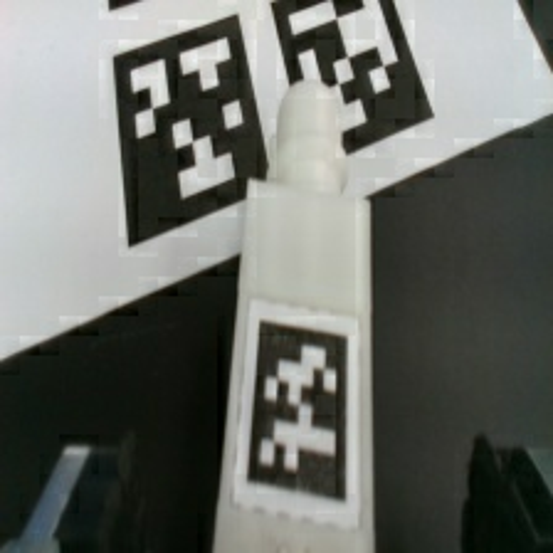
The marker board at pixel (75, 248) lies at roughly 4.9 in from the camera.
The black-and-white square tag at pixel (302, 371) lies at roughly 3.2 in from the camera.
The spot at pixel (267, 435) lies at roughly 3.1 in from the camera.
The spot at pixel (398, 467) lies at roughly 4.2 in from the camera.
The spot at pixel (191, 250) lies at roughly 4.9 in from the camera.
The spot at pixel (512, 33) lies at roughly 6.1 in from the camera.
